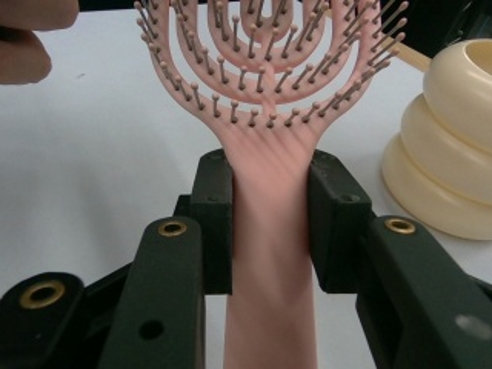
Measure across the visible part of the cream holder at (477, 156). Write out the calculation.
Physical span ≈ 12.5 cm
Opposite edges: (475, 40), (475, 239)
Span in pixels = 239 − 40 = 199 px
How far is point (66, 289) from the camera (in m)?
0.06
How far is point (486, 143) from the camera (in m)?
0.17
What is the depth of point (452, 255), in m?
0.21
